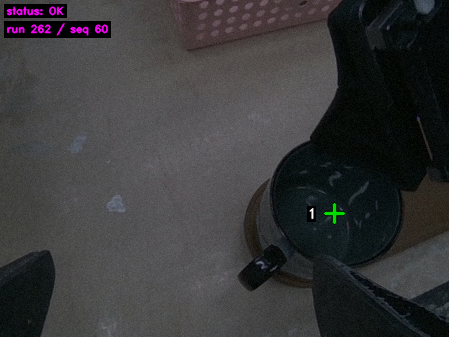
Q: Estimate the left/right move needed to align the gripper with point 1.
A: To be in line with point 1, the fingertips should slide 112 millimetres to the right.
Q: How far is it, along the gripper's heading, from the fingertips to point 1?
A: Along the gripper's pointing direction, point 1 lies ahead of the fingertips by 144 millimetres.
